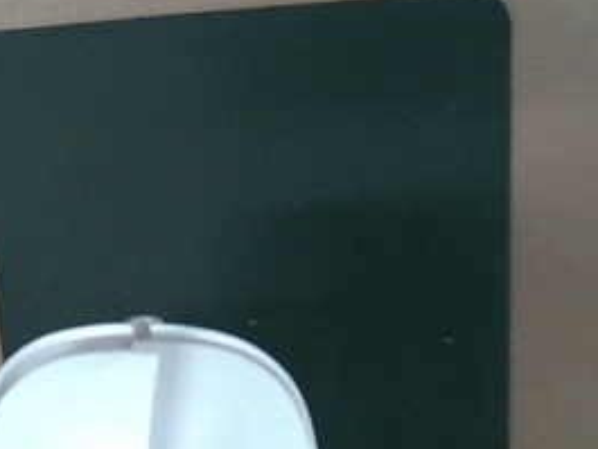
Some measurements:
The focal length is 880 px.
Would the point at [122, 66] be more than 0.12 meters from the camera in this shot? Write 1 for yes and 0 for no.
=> 1
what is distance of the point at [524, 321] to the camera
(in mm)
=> The distance between the lens and the point at [524, 321] is 289 millimeters.
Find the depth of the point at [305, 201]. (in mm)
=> In this image, the depth of the point at [305, 201] is roughly 273 millimeters.
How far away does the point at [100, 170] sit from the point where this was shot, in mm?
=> The point at [100, 170] is at a depth of 266 millimeters.
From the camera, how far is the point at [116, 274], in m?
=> The point at [116, 274] is at a depth of 0.273 meters.
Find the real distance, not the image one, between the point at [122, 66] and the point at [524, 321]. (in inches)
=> Straight-line distance, the point at [122, 66] to the point at [524, 321]: 5.9 inches.
